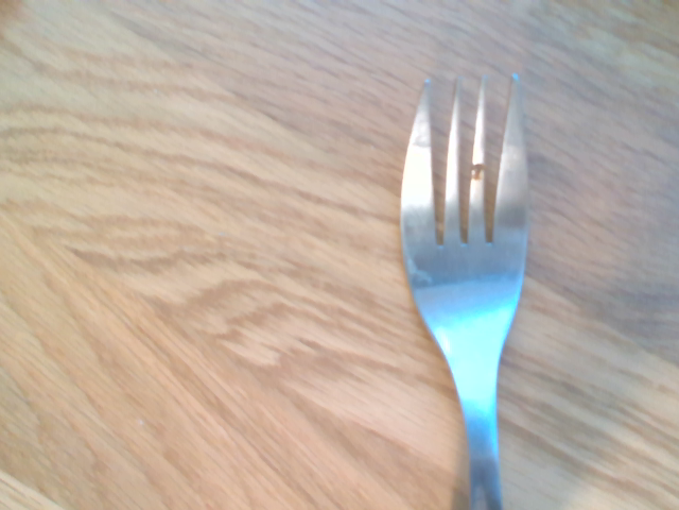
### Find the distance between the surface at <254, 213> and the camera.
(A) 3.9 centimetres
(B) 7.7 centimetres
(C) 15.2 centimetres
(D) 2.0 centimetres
C

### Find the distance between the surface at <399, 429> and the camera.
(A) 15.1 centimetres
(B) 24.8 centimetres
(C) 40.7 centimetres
A

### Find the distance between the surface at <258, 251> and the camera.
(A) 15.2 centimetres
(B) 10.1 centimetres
A

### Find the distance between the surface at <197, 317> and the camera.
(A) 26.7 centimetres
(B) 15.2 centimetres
B

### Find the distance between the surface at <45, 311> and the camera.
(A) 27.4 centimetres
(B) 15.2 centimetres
B

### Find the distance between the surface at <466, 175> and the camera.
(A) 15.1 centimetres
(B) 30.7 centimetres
A

